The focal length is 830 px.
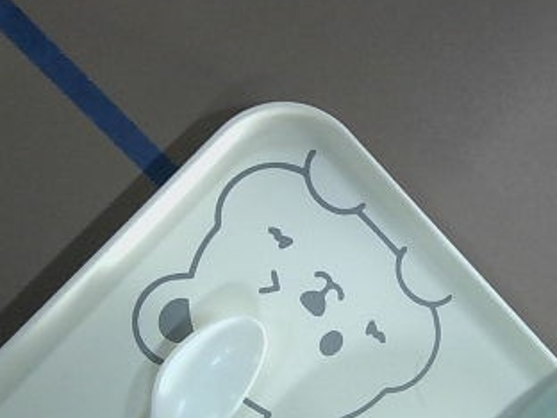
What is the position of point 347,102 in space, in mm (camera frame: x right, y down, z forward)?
(27, -41, 324)

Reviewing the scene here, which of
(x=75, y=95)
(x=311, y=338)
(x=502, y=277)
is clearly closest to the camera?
(x=75, y=95)

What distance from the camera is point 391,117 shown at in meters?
0.329

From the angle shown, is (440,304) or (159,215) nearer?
(159,215)

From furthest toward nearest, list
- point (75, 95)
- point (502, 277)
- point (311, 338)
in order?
point (502, 277) > point (311, 338) > point (75, 95)

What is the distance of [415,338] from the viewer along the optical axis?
335 millimetres

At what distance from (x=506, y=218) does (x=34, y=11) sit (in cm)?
20.1

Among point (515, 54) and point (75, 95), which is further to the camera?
point (515, 54)

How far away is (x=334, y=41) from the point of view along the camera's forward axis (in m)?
0.321

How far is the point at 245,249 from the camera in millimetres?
314

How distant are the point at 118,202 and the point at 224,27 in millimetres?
75

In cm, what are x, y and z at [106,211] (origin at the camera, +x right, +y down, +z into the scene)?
(-6.2, 0.1, 30.2)

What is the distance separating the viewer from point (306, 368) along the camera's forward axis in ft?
1.059

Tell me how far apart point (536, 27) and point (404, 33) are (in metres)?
0.061

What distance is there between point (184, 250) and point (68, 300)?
0.145ft

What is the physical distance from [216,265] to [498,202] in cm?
12.2

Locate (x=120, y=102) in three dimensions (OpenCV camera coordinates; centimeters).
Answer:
(-5.6, -3.8, 30.1)

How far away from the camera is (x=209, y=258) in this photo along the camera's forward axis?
0.310 metres

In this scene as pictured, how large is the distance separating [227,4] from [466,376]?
0.584 ft

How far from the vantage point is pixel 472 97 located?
33.8 centimetres

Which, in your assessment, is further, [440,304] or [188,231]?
[440,304]

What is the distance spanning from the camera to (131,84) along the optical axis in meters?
0.302

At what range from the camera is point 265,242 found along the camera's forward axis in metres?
0.315
